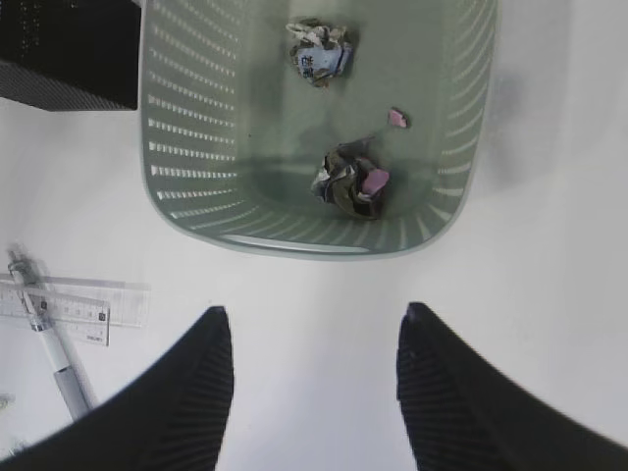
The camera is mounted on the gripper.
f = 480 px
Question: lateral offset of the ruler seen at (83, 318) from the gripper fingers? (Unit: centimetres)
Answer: 15.5 cm to the left

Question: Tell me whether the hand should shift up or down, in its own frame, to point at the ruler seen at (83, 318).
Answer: Down

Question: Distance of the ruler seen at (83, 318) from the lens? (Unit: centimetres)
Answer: Around 33.7 cm

